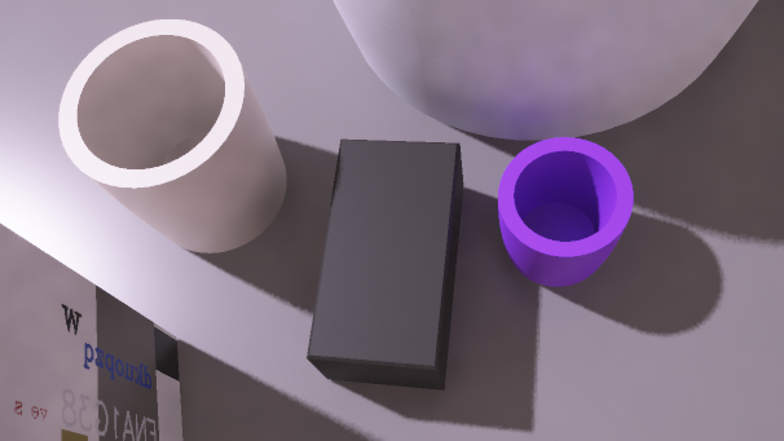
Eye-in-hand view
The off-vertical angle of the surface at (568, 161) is 1°.
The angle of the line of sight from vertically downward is 25°.
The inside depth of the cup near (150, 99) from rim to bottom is 4 cm.
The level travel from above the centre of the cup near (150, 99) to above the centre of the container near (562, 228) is 10 cm.
